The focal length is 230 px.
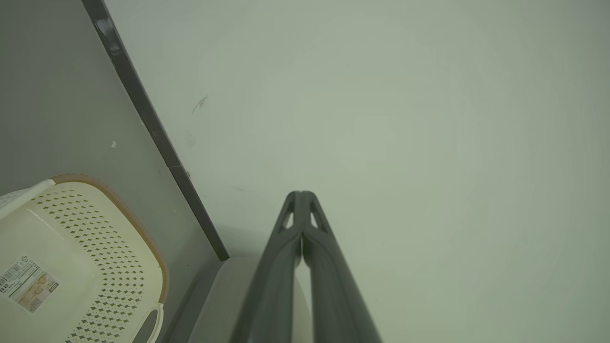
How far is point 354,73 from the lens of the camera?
0.508 meters

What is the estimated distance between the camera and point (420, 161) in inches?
23.47

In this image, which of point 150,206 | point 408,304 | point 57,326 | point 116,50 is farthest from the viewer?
point 408,304

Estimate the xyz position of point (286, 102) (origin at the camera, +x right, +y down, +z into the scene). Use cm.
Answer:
(-4.8, -19.8, 56.7)

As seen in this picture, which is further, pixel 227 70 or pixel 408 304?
pixel 408 304

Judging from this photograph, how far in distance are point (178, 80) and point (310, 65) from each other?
33.3cm

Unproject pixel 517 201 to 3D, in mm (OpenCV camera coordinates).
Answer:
(580, 50, 612)

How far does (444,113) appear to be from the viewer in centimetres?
51.9

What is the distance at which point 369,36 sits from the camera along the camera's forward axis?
1.517 ft

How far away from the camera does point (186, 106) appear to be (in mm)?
610

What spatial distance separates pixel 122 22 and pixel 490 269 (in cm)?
129.0

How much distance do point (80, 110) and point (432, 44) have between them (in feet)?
2.457

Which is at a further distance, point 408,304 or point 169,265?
point 408,304

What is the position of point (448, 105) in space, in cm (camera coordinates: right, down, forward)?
(31.8, -17.3, 50.9)

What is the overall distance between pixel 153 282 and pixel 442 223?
770 mm

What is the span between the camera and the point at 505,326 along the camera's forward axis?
3.209 ft

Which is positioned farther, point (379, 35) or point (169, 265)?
point (169, 265)

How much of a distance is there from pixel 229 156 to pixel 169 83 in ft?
0.781

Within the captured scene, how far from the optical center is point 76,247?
438 millimetres

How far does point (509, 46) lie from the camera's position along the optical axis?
42.6 centimetres

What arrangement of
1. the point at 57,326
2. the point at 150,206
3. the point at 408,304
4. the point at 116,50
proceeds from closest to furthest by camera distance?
the point at 57,326 → the point at 116,50 → the point at 150,206 → the point at 408,304

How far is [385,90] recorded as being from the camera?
20.30 inches

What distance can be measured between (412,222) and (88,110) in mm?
889
